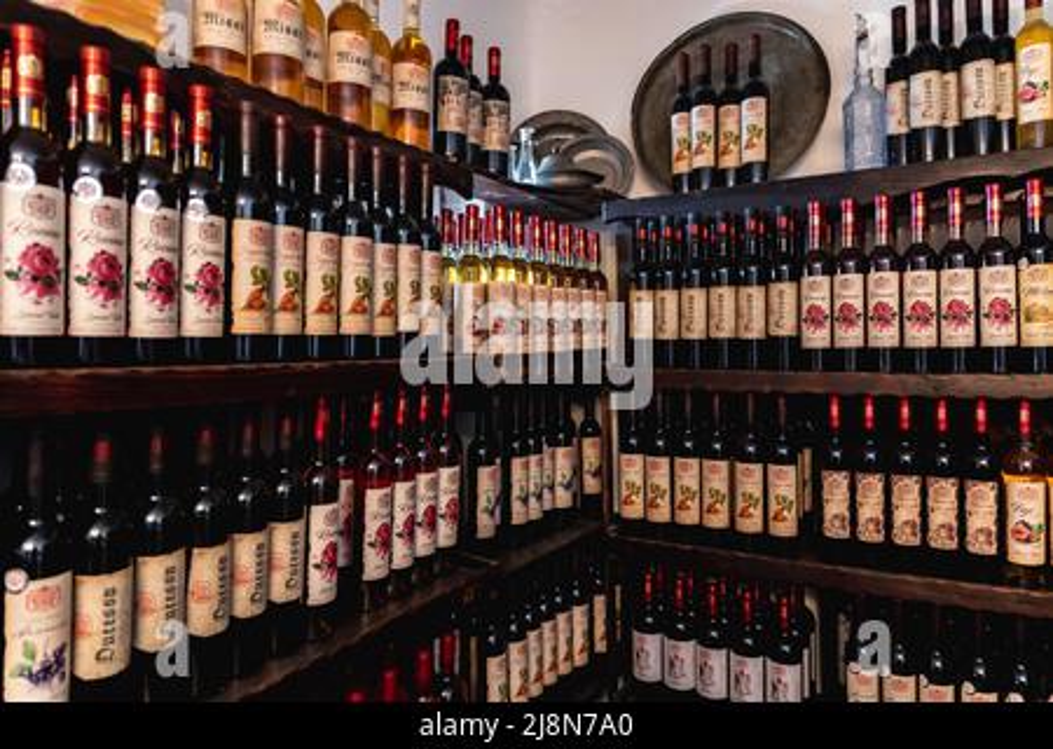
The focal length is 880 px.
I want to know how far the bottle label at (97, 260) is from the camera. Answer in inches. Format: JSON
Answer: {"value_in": 33.5}
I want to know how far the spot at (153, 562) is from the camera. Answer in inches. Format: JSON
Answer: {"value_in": 35.9}
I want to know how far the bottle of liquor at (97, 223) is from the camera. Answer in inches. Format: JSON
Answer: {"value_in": 33.4}
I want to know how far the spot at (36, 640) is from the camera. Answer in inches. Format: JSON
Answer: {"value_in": 32.1}
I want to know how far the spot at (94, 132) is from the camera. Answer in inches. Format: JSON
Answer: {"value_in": 33.6}
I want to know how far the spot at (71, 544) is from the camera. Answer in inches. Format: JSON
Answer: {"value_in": 34.0}
